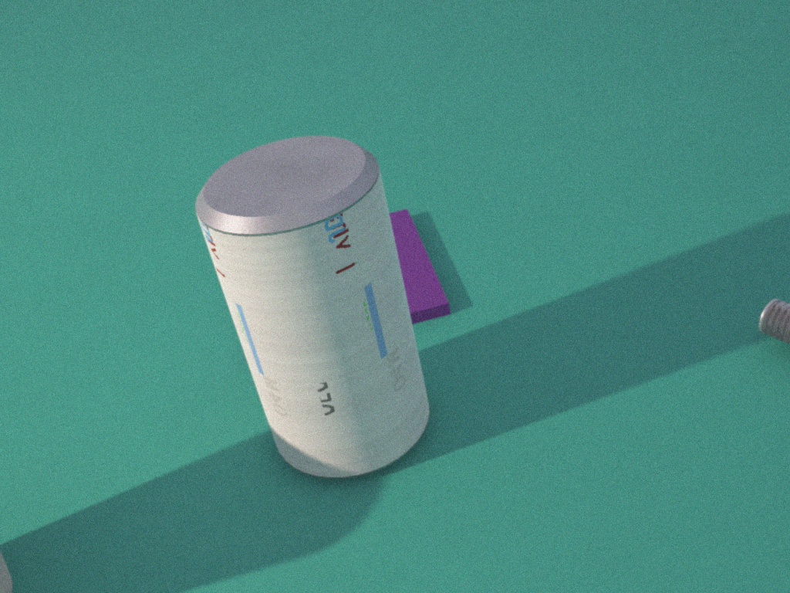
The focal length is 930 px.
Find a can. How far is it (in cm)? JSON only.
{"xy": [319, 302], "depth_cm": 31.6}
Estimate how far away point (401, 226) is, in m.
0.509
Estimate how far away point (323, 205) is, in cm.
30.2
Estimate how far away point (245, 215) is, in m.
0.304
